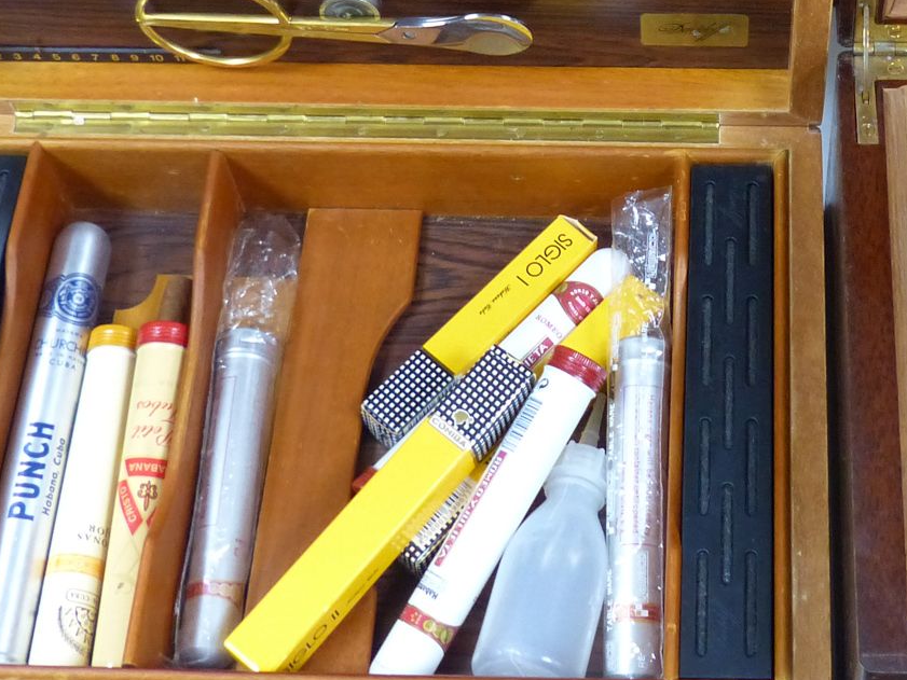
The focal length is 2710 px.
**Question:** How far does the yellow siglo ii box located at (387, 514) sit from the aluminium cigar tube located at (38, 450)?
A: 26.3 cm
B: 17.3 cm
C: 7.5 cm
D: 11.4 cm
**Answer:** D

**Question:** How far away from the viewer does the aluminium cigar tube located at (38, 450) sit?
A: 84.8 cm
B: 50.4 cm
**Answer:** A

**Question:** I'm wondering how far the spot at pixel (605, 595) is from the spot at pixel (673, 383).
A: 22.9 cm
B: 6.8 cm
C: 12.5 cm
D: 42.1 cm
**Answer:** B

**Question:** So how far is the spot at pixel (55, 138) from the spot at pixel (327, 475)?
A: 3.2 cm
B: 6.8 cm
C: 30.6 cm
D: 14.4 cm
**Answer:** D

